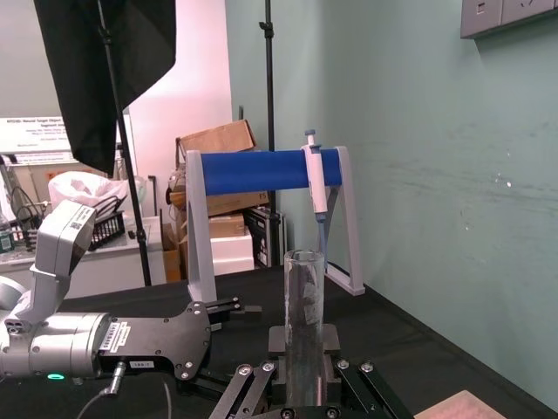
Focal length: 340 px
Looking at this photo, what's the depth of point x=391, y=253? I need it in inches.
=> 41.6 inches or so.
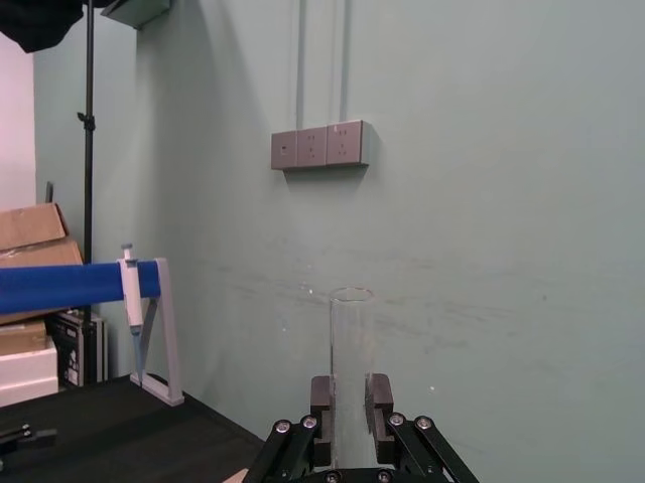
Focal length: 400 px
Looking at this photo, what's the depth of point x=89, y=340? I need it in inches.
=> 44.6 inches or so.
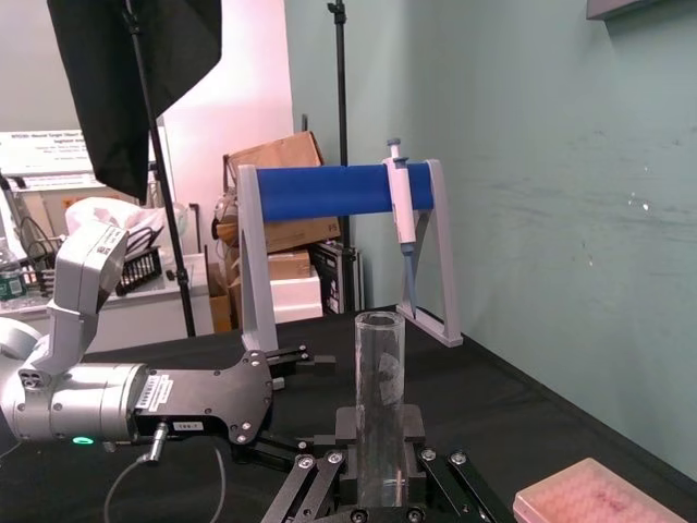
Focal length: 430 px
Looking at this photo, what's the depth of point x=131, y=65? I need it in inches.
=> 40.2 inches or so.
